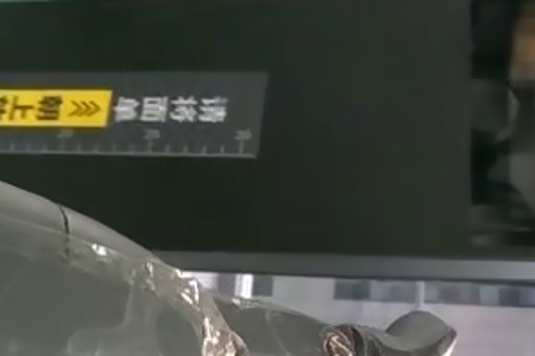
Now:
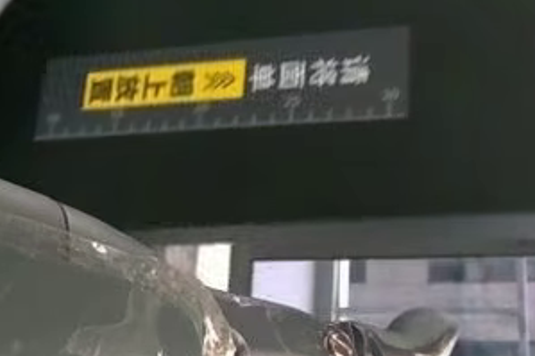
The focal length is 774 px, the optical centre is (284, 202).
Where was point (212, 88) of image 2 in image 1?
[77, 115]
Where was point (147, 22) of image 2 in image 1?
[22, 45]
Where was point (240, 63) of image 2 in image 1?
[106, 94]
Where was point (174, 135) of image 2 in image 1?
[36, 157]
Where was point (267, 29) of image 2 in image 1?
[137, 63]
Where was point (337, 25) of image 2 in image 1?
[204, 65]
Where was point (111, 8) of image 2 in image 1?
out of view
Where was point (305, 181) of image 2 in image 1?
[158, 212]
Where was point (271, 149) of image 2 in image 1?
[128, 179]
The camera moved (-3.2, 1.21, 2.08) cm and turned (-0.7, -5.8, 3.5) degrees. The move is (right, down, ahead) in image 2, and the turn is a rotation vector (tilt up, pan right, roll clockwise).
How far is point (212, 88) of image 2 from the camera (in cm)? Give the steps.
Same point in image 1: (77, 115)
Lens distortion: small
With the camera's turn undone = (77, 115) rotated by (0.7, 5.8, -3.5) degrees = (154, 118)
Parallax in x = 154 − 212 = -58 px
Pixels from centre = 154 − 284 = -130 px
Depth = (focal length × move right − pixels from centre × move ahead) ÷ parallax = (774 × (-3.2) − (-130) × 2.08) ÷ (-58) = (-2476.8 − (-270.4)) ÷ (-58) = -2206.4 ÷ (-58) = 38.0 cm
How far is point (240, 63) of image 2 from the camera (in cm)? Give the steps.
Same point in image 1: (106, 94)
Lens distortion: small
With the camera's turn undone = (106, 94) rotated by (0.7, 5.8, -3.5) degrees = (180, 95)
Parallax in x = 180 − 240 = -60 px
Pixels from centre = 180 − 284 = -104 px
Depth = (focal length × move right − pixels from centre × move ahead) ÷ parallax = (774 × (-3.2) − (-104) × 2.08) ÷ (-60) = (-2476.8 − (-216.32)) ÷ (-60) = -2260.48 ÷ (-60) = 37.7 cm
